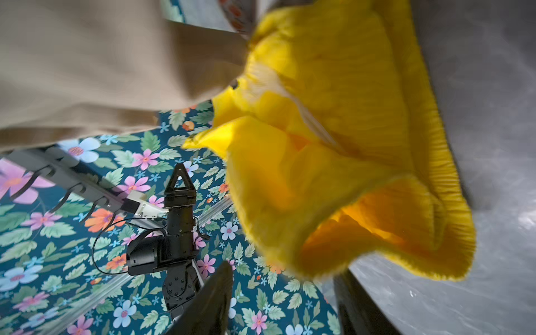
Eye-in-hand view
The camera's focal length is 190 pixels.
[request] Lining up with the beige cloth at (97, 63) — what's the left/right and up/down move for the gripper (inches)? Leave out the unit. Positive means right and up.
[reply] (-2.0, +3.4)
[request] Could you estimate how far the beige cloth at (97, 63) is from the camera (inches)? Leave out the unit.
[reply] 2.1
